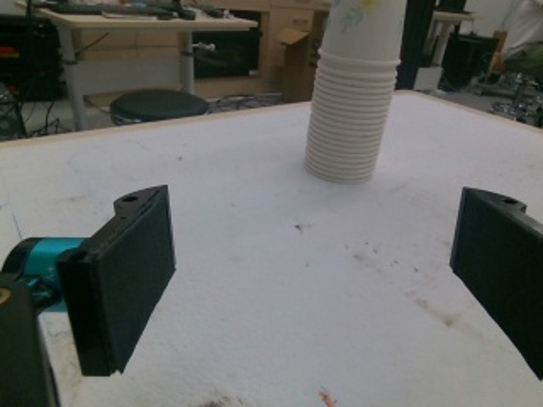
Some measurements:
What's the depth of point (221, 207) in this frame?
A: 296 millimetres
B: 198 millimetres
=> A: 296 millimetres
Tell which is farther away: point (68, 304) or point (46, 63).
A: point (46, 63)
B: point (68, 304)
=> A: point (46, 63)
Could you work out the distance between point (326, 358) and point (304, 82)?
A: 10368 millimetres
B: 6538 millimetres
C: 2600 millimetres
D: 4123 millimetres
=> C: 2600 millimetres
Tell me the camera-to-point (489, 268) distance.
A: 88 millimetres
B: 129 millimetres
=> A: 88 millimetres
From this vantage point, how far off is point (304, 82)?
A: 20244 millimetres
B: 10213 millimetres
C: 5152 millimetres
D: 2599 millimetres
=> D: 2599 millimetres
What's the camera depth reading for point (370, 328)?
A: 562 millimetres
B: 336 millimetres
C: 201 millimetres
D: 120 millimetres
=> C: 201 millimetres
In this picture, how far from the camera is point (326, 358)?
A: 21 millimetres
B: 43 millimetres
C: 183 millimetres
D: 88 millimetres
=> C: 183 millimetres
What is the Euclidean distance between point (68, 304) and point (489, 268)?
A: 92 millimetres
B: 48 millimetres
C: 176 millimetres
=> A: 92 millimetres
